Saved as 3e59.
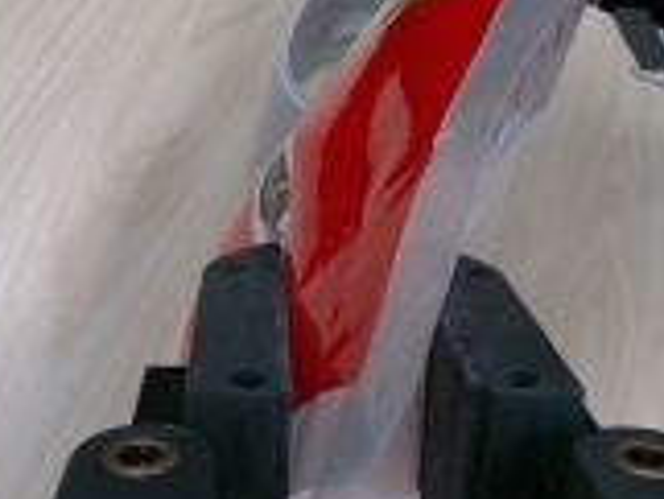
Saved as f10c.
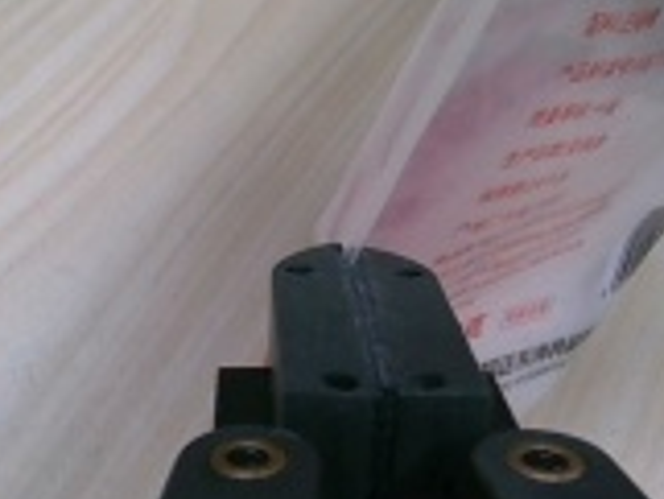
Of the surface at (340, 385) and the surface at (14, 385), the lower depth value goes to the surface at (340, 385).
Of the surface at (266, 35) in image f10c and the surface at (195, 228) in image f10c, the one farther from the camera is the surface at (266, 35) in image f10c.
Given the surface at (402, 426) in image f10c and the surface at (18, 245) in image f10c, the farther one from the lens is the surface at (18, 245) in image f10c.
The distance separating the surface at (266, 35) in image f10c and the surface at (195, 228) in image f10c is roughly 74 mm.
